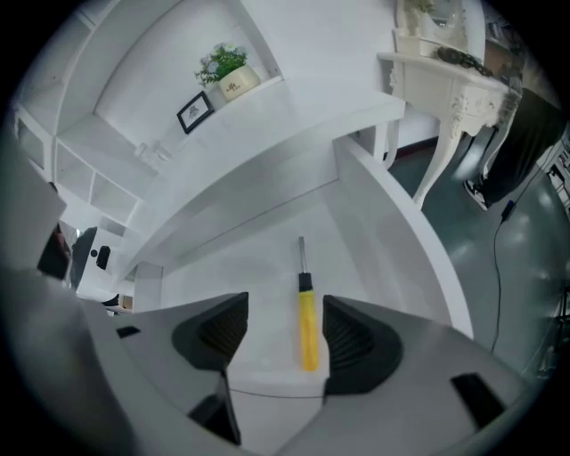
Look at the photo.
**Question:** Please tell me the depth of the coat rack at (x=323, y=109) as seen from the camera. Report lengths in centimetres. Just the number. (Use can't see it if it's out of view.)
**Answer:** can't see it

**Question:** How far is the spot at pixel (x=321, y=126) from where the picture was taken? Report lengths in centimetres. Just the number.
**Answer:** 8

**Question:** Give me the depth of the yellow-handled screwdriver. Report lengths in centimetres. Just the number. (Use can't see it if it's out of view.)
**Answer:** 13

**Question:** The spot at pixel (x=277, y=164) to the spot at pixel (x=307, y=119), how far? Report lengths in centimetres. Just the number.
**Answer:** 4

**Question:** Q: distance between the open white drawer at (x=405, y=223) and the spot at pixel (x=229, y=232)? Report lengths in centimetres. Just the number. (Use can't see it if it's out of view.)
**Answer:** 27

